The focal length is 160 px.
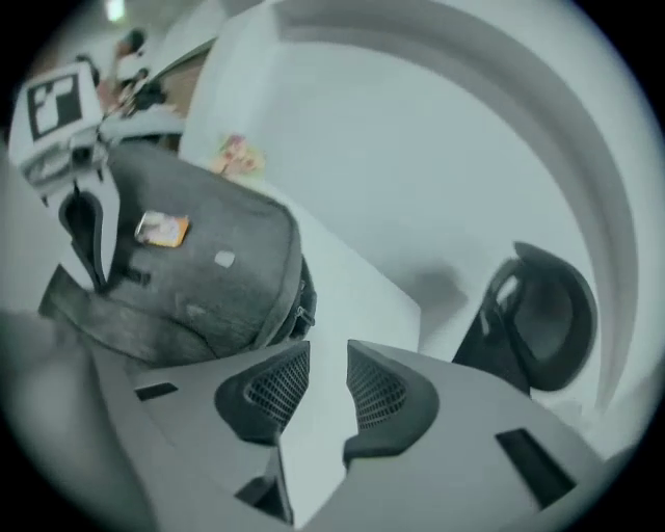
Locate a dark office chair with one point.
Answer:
(540, 311)

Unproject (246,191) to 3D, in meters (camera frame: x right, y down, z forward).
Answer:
(-0.145, -0.122, 0.236)

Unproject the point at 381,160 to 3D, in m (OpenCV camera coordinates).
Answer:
(0.162, -0.332, 0.441)

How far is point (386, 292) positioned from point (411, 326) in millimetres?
95

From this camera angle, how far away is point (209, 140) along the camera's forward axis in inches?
12.43

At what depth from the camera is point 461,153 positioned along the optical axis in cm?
32.4

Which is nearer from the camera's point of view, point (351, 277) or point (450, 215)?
point (351, 277)

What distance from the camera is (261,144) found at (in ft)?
2.008

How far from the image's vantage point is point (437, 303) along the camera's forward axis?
54.0 cm

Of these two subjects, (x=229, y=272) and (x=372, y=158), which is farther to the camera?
(x=372, y=158)

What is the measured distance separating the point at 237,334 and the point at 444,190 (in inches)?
23.07

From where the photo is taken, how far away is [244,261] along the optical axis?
17.6 cm

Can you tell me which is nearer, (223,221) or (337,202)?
(223,221)

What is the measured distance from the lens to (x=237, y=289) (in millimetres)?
153

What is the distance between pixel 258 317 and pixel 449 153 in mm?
600

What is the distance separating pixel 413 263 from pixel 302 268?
471mm

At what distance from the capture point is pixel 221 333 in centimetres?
12.7

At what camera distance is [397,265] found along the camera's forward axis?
56.0 centimetres
